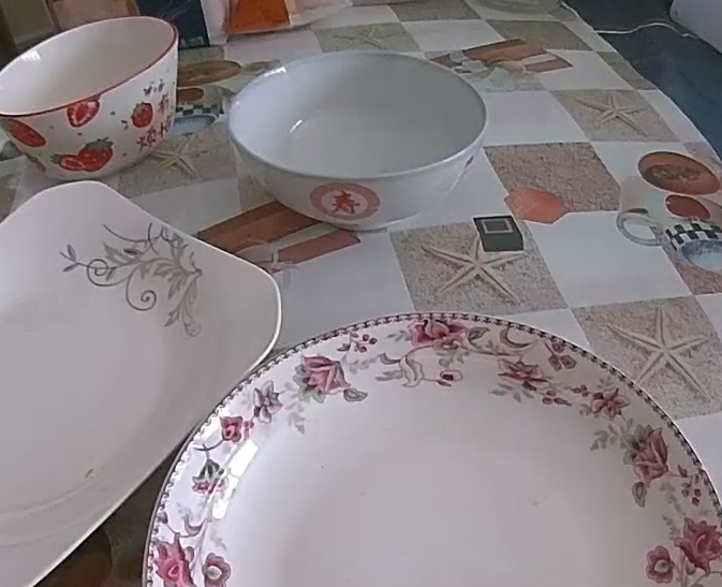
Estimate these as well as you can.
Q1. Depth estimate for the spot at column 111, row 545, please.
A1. ~20.3 cm.

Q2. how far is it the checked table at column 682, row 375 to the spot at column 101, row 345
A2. ~24.4 cm.

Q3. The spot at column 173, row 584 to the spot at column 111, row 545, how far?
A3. ~4.4 cm.

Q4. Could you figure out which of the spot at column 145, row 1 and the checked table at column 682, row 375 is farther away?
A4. The spot at column 145, row 1.

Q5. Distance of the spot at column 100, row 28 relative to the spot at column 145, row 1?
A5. ~7.2 cm.

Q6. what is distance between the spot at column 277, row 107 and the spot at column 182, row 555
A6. ~21.7 cm.

